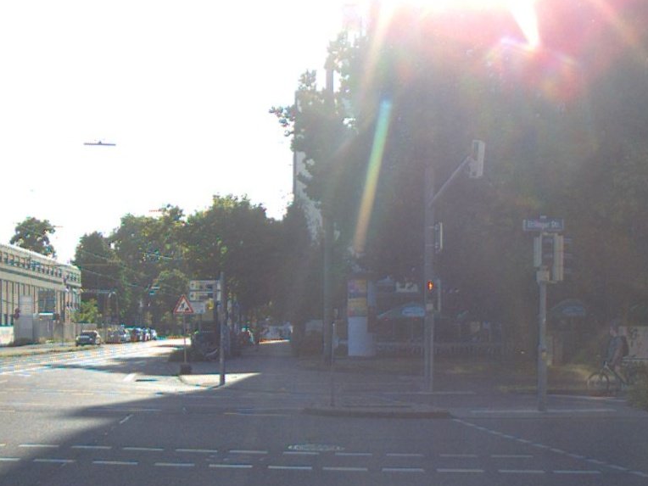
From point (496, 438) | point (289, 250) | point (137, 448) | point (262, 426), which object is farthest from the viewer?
point (289, 250)

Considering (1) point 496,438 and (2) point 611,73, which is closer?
(1) point 496,438

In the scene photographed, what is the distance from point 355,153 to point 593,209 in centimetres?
944

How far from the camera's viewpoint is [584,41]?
4331cm

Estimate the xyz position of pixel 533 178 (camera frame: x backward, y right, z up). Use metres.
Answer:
(-43.12, 6.56, 1.92)

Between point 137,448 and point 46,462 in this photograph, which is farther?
point 137,448

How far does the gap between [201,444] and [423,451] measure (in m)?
3.10

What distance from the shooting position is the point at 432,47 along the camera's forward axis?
50467 mm

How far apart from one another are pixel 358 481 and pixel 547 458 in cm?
364

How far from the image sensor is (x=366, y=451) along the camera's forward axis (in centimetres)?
1822

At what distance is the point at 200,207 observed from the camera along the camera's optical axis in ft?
256

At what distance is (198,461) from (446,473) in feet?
10.00

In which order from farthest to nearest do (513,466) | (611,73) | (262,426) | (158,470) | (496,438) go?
1. (611,73)
2. (262,426)
3. (496,438)
4. (513,466)
5. (158,470)

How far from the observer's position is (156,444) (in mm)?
18771

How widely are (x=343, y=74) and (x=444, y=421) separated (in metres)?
30.6

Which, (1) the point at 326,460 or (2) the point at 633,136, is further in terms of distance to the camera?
(2) the point at 633,136

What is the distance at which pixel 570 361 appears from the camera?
53511 millimetres

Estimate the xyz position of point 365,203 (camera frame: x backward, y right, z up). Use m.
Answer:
(-47.76, 1.43, 1.31)

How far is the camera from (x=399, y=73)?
165ft

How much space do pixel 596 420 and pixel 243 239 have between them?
52958mm

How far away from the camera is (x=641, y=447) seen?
19.1 metres

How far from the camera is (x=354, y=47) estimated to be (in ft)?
170

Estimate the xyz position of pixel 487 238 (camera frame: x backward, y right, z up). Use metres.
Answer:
(-45.26, 5.38, 0.14)
